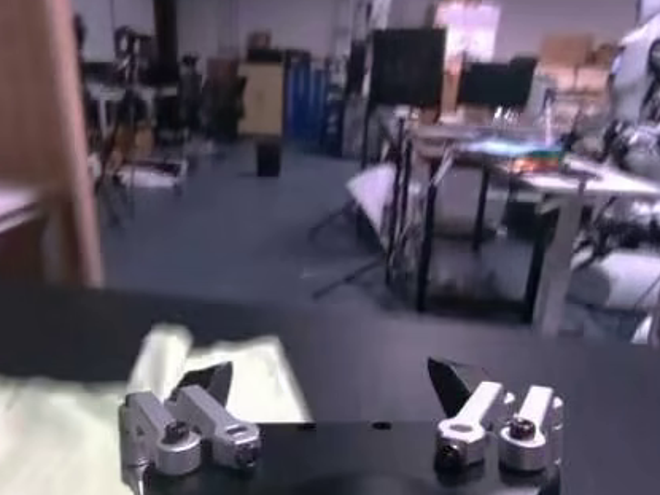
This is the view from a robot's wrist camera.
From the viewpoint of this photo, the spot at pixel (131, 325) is 0.6 meters away.
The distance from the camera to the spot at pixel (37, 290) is 0.6 meters.
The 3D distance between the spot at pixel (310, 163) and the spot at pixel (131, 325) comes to 5.5 meters.
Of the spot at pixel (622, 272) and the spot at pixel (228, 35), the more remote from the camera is the spot at pixel (228, 35).
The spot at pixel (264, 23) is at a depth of 7.6 meters.
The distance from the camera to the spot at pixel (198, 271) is 2.8 meters.
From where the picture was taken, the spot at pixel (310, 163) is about 6.0 meters away.
